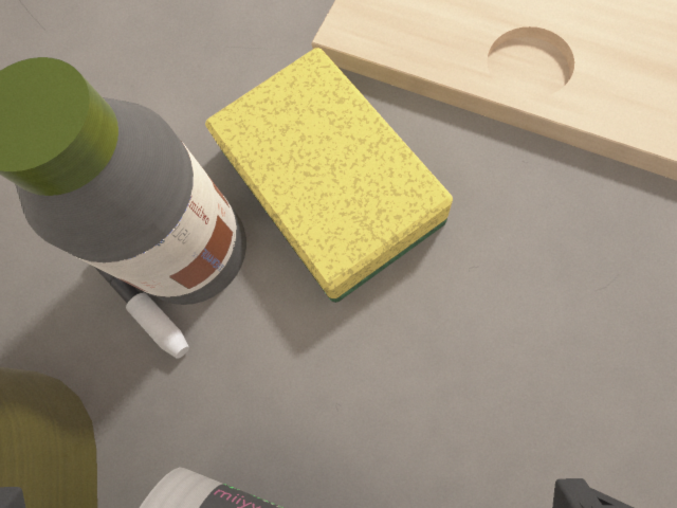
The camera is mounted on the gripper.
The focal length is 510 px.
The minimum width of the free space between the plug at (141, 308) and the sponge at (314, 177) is 54 mm.
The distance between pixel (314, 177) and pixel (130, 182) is 73 mm.
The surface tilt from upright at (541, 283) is 90 degrees.
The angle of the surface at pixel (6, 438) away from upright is 0 degrees.
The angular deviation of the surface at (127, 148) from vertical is 29 degrees.
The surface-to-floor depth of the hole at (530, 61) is 6 mm.
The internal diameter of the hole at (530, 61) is 35 mm.
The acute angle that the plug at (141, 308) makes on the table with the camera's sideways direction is 44 degrees.
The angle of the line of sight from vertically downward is 18 degrees.
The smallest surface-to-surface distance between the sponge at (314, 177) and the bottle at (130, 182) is 10 mm.
